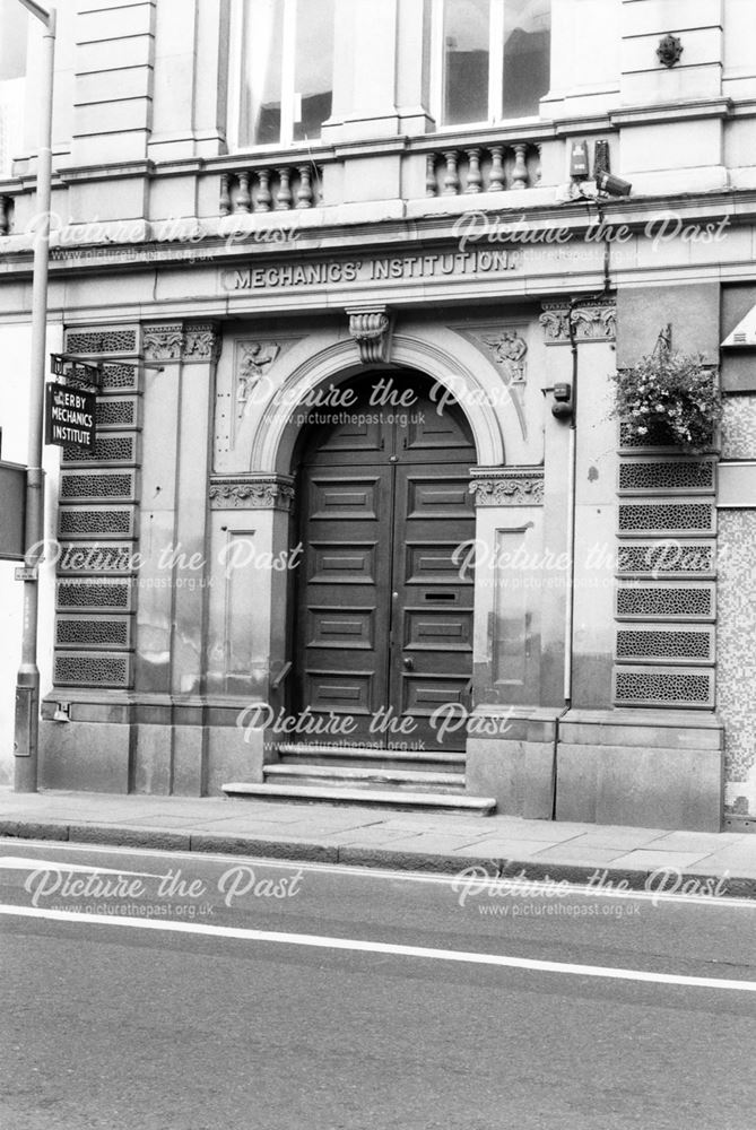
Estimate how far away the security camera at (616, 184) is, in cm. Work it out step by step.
Endpoints: (597, 178), (630, 194)
True size: about 33.5 cm
Size in pixels = sqrt((630 - 597)^2 + (194 - 178)^2) = 37 px
Focal length: about 1470 px
Depth = focal length * true size / size in pixels = 1470 * 33.5 / 37 = 1330.9 cm
